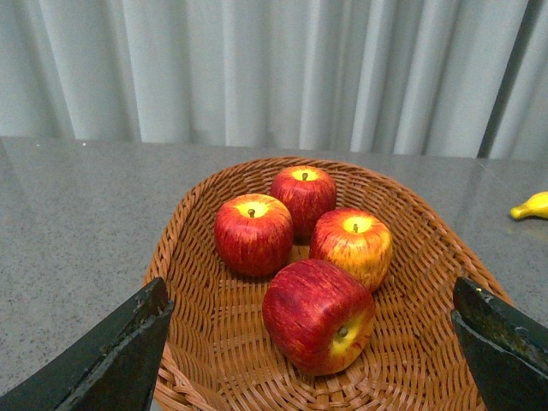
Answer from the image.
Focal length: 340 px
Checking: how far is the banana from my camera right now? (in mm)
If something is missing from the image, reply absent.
The camera is 435 mm from the banana.
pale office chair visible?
nope
